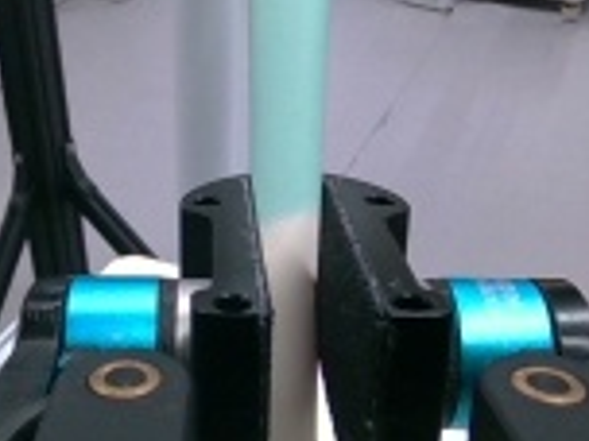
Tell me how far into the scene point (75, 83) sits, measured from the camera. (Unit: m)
Roughly 2.41 m.

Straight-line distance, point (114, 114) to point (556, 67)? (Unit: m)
Roughly 1.31 m.

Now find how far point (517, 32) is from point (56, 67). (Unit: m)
Roughly 1.88 m.

